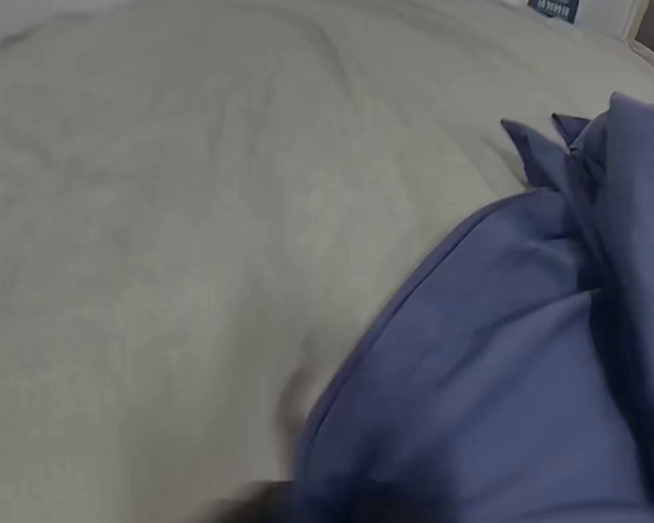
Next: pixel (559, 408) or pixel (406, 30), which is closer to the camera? pixel (559, 408)
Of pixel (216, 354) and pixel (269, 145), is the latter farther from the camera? Yes
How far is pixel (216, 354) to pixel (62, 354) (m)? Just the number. 0.070
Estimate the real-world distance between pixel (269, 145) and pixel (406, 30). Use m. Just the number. 0.308
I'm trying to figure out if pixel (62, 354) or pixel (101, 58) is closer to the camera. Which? pixel (62, 354)
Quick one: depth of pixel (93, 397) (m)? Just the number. 0.118
